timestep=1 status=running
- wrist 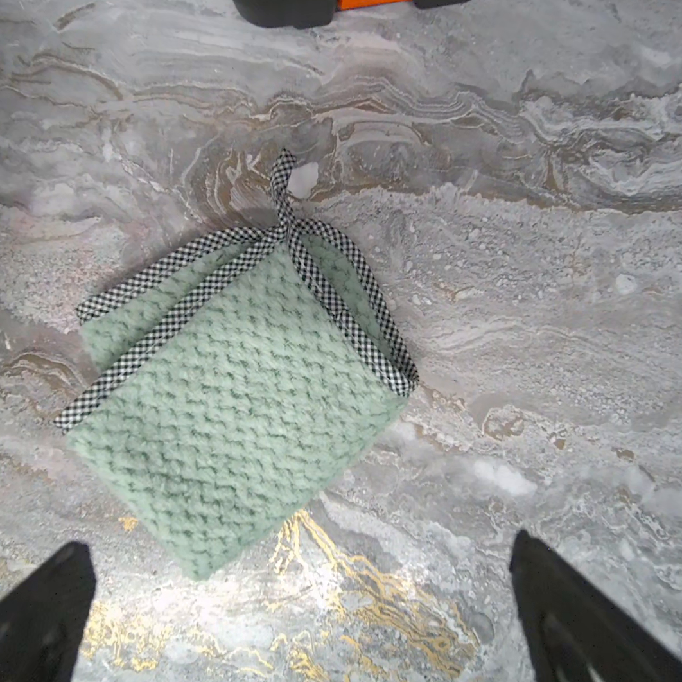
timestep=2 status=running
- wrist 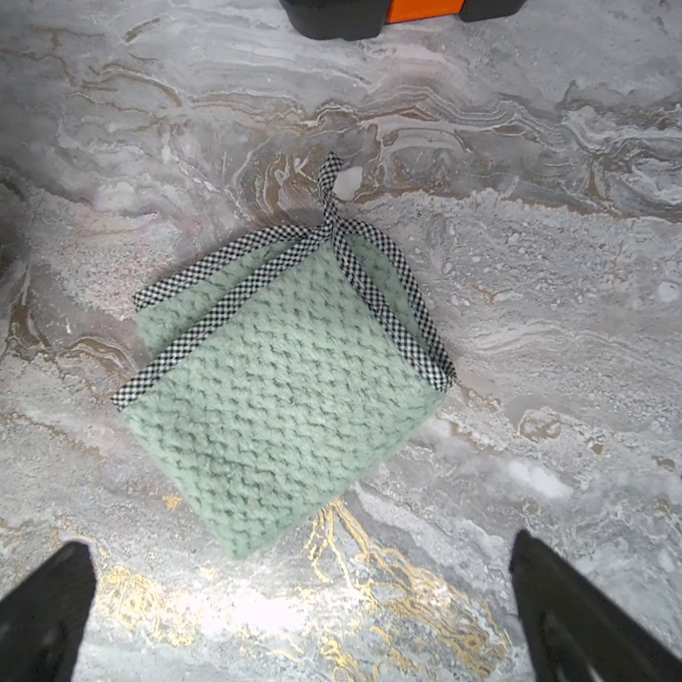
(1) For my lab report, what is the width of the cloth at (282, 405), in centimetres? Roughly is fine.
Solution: 16 centimetres
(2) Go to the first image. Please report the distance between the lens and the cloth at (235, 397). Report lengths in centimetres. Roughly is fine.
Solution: 21 centimetres
